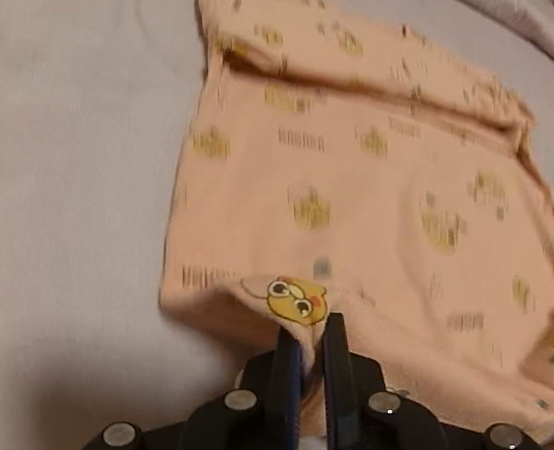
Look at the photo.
- Distance from camera: which is greater, the point at (490,383) or the point at (502,54)?
(A) the point at (502,54)
(B) the point at (490,383)
- A
- Distance from camera: which is greater, the point at (45,387) or the point at (478,364)?
(A) the point at (478,364)
(B) the point at (45,387)
- A
- camera to the point at (459,333) distance pls
(A) 32 cm
(B) 21 cm
(C) 13 cm
- B
- Where along the depth axis is the point at (305,222), counting from the camera?
(A) 5 cm
(B) 21 cm
(C) 43 cm
(D) 10 cm
- B
- Measure how far the point at (459,333) and the point at (236,130) are from each other.
(A) 10 cm
(B) 63 cm
(C) 34 cm
(D) 18 cm
- D
